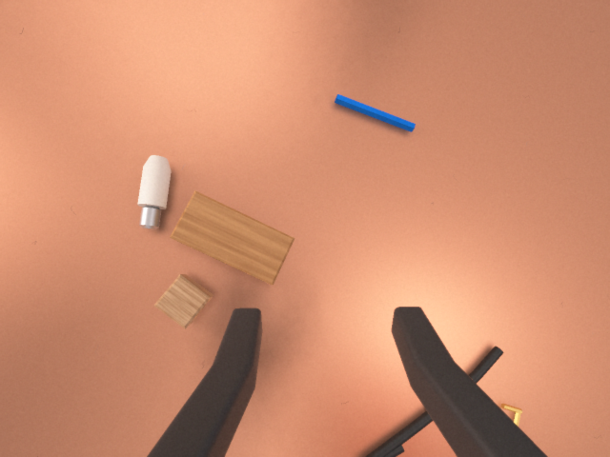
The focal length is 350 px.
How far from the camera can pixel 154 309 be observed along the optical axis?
0.215 meters

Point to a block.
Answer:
(233, 237)

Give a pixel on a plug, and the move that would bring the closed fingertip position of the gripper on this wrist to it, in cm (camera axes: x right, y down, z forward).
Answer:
(153, 191), offset (-9.9, -5.4, 8.8)

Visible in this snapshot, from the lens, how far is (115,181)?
0.221 m

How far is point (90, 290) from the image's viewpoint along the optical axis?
0.690 ft

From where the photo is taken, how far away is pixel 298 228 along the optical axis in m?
0.236

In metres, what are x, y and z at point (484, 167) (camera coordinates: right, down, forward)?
(0.138, -0.047, 0.266)

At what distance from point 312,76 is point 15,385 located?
26.8 cm

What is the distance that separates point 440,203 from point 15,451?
0.304 m

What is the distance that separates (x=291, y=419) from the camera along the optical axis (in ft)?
0.719

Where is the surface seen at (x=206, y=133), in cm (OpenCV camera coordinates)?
(-6.7, -6.4, 23.5)

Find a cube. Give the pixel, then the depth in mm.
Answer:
[183,300], 197 mm

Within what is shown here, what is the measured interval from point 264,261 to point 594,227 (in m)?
0.263

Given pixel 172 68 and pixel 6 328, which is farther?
pixel 172 68

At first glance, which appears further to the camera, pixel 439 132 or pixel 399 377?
pixel 439 132

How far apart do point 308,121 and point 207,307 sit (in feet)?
0.476

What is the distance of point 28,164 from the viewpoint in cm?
21.4

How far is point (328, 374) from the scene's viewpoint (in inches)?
8.92

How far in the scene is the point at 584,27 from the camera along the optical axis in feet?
0.988

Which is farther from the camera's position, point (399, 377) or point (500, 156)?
point (500, 156)

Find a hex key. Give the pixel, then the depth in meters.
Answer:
(514, 409), 0.240 meters
